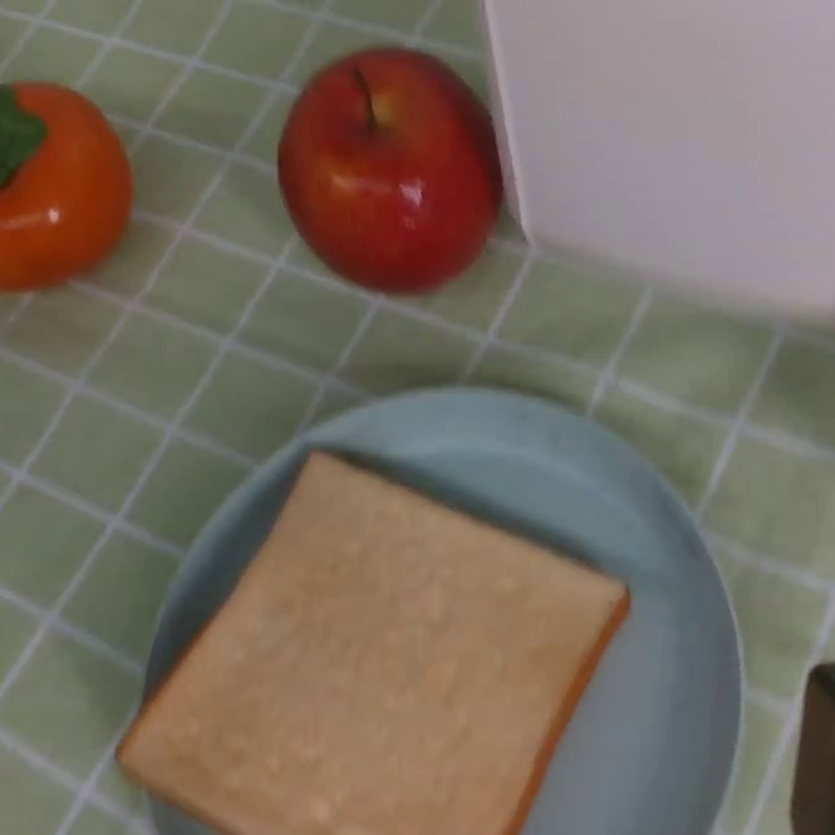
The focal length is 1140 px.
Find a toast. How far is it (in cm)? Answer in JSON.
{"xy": [347, 732], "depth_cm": 32.7}
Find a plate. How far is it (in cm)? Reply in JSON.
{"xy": [491, 450], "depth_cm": 39.1}
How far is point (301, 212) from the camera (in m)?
0.395
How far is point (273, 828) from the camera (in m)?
0.324
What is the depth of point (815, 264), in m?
0.334
